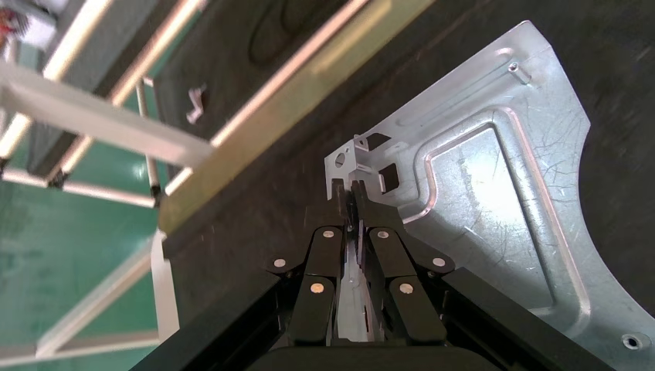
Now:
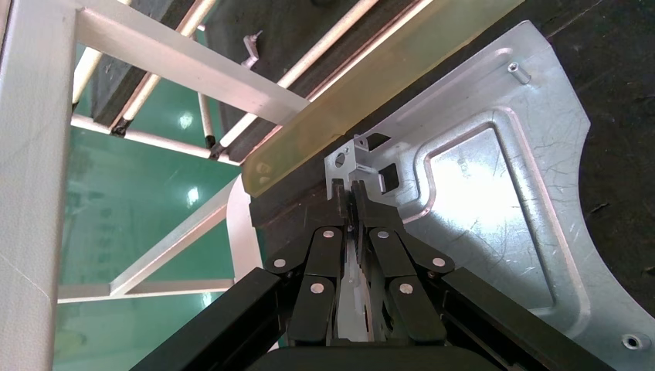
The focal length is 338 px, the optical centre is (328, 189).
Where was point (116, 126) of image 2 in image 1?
[54, 179]
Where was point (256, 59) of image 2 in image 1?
[200, 110]
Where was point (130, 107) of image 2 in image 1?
[69, 159]
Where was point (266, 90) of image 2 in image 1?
[185, 143]
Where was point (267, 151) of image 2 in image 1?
[181, 195]
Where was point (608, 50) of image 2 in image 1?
[390, 116]
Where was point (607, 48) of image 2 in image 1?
[390, 114]
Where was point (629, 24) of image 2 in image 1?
[400, 99]
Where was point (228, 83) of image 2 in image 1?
[148, 139]
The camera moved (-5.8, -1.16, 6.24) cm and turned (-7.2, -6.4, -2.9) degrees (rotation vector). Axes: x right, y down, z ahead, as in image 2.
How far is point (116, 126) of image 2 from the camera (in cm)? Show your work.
In image 1: (54, 179)
Lens distortion: small
With the camera's turn undone = (54, 179) rotated by (7.2, 6.4, 2.9) degrees = (110, 126)
Parallax in x = 110 − 116 = -6 px, too small to triangulate
Estimated depth ≈ 80.7 cm
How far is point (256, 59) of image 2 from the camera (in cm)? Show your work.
In image 1: (200, 110)
Lens distortion: small
With the camera's turn undone = (200, 110) rotated by (7.2, 6.4, 2.9) degrees = (243, 62)
Parallax in x = 243 − 256 = -13 px
Pixels from centre = 243 − 328 = -85 px
Depth = (focal length × move right − pixels from centre × move ahead) / parallax = (338 × (-5.8) − (-85) × 6.24) / (-13) = (-1960.4 − (-530.4)) / (-13) = -1430 / (-13) = 110.0 cm
